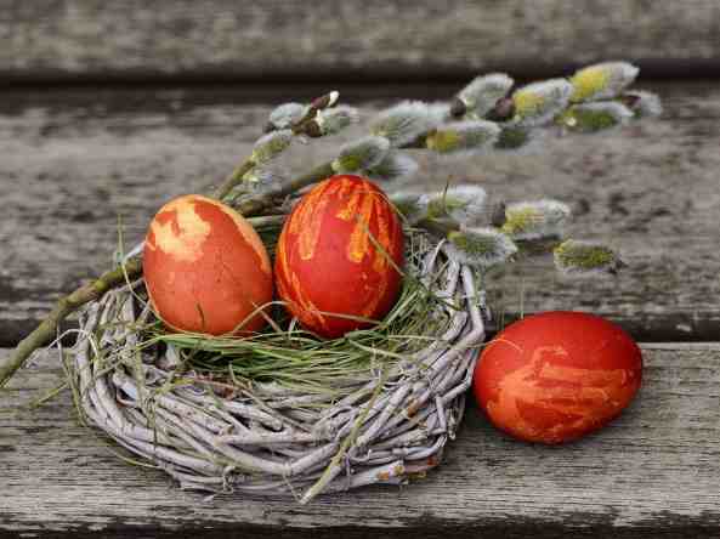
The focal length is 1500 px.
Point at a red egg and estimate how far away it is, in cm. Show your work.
Position in the image: (557, 376)
Edge pixels: (475, 393), (641, 358)
Size in pixels = √((641 − 475)² + (393 − 358)²) = 170 px
Actual size ≈ 5.7 cm
Depth = focal length × actual size / size in pixels = 1500 × 5.7 / 170 = 50.3 cm
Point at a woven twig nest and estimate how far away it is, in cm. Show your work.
Position in the image: (278, 413)
Edge pixels: (81, 409), (468, 387)
Size in pixels = √((468 − 81)² + (409 − 387)²) = 388 px
Actual size ≈ 12.8 cm
Depth = focal length × actual size / size in pixels = 1500 × 12.8 / 388 = 49.5 cm
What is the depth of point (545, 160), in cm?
68.5
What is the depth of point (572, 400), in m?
0.49
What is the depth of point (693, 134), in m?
0.70
